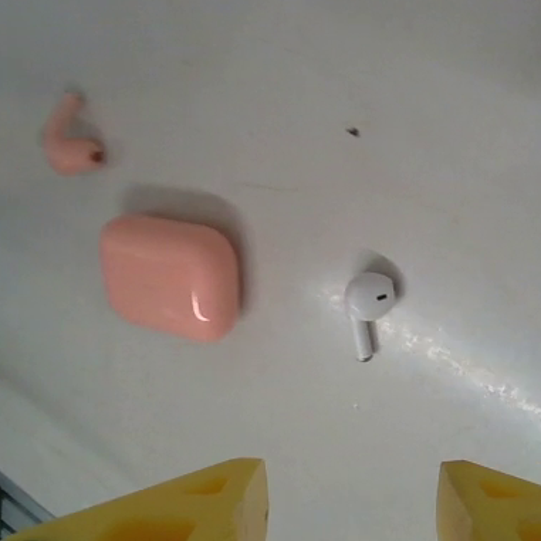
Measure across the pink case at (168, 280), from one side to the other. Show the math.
Actual size ≈ 4.2 cm
Edges: (160, 329), (178, 221)
Size in the image = sqrt((178 - 160)^2 + (329 - 221)^2) = 109 px
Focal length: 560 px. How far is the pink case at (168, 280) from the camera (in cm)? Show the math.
Depth = focal length * actual size / size in the image = 560 * 4.2 / 109 = 21.6 cm
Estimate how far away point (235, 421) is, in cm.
23.7
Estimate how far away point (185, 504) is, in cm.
7.3
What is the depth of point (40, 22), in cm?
21.4
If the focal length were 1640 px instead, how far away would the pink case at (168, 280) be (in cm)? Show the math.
Depth = focal length * actual size / size in the image = 1640 * 4.2 / 109 = 63.2 cm
